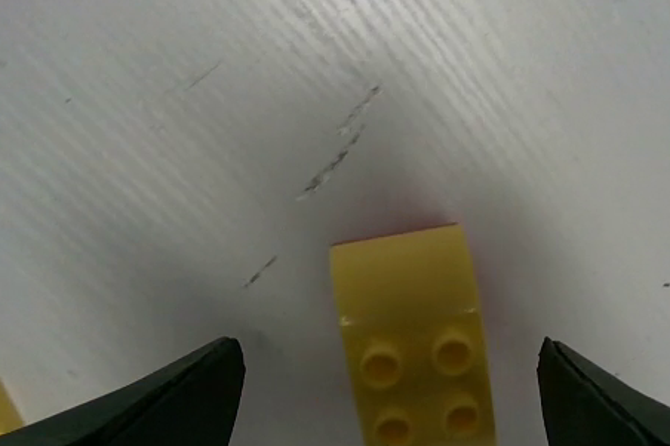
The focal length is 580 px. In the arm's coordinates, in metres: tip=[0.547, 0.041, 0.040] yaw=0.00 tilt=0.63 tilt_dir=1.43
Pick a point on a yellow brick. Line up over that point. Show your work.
Yellow brick: at (405, 286)
Going straight down, the gripper lands at: (389, 351)
Offset right in the image: about 0.003 m
Offset up in the image: about 0.021 m
Image right, in the arm's axes = (cos(yaw), sin(yaw)) = (cos(0.00), sin(0.00)) = (1.000, 0.000)
Image up, in the arm's axes = (-sin(yaw), cos(yaw)) = (0.000, 1.000)
Move = offset right * image right + offset up * image up = 0.003 * (1.000, 0.000) + 0.021 * (0.000, 1.000) = (0.003, 0.021) m
New position = tip + move = (0.547, 0.041) + (0.003, 0.021) = (0.550, 0.062) m
Distance to move = sqrt(0.003^2 + 0.021^2) = 0.021 m
Lined up to begin with (within 0.02 m)? 0.021 >= 0.02, so no
